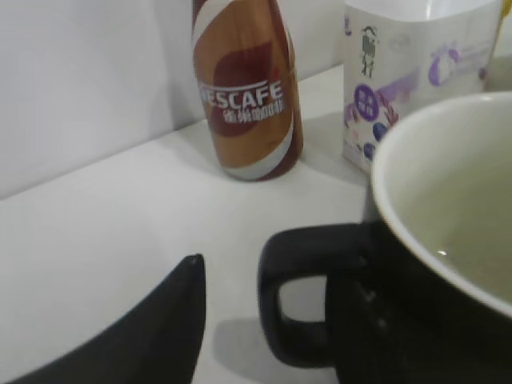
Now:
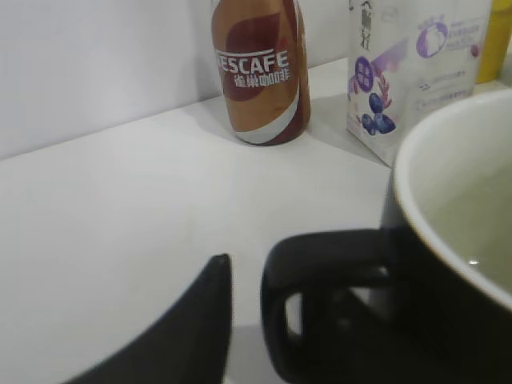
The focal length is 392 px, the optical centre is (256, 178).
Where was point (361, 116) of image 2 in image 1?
[362, 145]
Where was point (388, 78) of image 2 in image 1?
[397, 108]
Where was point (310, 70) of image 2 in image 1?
hidden
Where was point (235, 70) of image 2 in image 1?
[224, 105]
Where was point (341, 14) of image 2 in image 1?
[316, 29]
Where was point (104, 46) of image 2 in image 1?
[65, 81]
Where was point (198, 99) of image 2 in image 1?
[174, 128]
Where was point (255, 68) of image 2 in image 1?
[247, 102]
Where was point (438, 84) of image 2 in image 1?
hidden
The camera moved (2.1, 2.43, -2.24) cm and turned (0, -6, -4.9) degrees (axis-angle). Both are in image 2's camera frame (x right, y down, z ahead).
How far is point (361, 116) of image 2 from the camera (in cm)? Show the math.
In image 1: (362, 145)
Lens distortion: small
Corrected for the turn = (362, 145) rotated by (0, 6, 4.9) degrees = (410, 155)
Parallax in x = 410 - 361 = 49 px
Pixels from centre = 410 - 256 = 154 px
Depth = (focal length * move right - pixels from centre * move ahead) / parallax = (392 * 2.1 - 154 * (-2.24)) / 49 = (823.2 - (-344.96)) / 49 = 1168.16 / 49 = 23.8 cm
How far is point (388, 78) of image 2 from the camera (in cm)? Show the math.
In image 1: (397, 108)
Lens distortion: small
Corrected for the turn = (397, 108) rotated by (0, 6, 4.9) degrees = (451, 119)
Parallax in x = 451 - 388 = 63 px
Pixels from centre = 451 - 256 = 195 px
Depth = (focal length * move right - pixels from centre * move ahead) / parallax = (392 * 2.1 - 195 * (-2.24)) / 63 = (823.2 - (-436.8)) / 63 = 1260 / 63 = 20.0 cm
